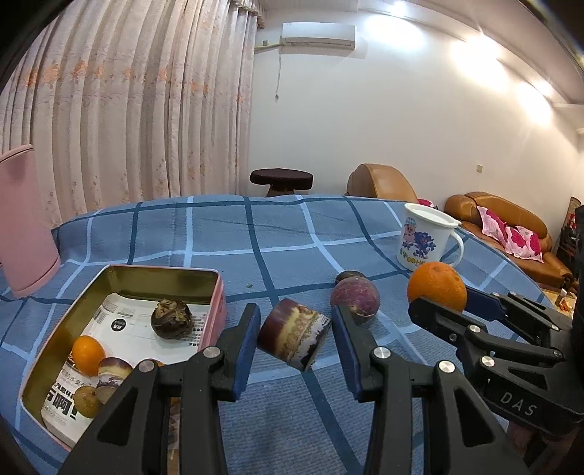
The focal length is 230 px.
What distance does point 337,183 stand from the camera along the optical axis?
245.0cm

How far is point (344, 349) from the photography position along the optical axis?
0.287 feet

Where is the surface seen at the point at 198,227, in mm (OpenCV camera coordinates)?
(-157, -40, 344)

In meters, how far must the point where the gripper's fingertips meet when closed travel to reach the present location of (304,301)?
0.122

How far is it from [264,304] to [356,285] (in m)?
0.100

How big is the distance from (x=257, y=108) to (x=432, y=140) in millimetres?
2038

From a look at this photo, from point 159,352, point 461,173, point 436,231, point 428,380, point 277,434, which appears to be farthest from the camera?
point 461,173

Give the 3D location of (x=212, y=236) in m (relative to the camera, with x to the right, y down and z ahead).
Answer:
(-0.130, -0.024, 0.343)

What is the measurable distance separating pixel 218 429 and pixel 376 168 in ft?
5.163

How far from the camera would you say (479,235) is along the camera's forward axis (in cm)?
155.2

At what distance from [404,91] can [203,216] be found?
2611 millimetres

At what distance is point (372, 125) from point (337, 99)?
1.566 feet

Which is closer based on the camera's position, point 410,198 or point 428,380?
point 428,380

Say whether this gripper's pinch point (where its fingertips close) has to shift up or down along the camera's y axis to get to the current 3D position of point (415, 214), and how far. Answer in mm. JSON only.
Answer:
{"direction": "up", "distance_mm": 91}

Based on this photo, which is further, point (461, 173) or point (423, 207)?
point (461, 173)

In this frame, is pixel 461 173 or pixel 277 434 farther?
pixel 461 173

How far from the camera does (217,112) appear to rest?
1.666m

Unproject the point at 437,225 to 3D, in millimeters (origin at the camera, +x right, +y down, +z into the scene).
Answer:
(211, -39, 281)

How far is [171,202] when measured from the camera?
0.351m

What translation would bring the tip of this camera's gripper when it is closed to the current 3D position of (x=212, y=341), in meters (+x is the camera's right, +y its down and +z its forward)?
(-0.062, 0.033, 0.024)

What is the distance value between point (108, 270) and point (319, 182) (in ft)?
8.137

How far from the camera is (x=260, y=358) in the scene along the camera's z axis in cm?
17.7

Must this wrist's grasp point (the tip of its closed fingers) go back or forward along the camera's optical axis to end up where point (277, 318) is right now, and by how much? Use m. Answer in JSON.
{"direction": "back", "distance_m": 0.023}

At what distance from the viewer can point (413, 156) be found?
2110 millimetres

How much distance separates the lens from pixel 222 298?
0.639 ft

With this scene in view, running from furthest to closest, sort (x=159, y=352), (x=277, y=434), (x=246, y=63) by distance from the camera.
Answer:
(x=246, y=63) → (x=159, y=352) → (x=277, y=434)

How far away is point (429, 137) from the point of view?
76.99 inches
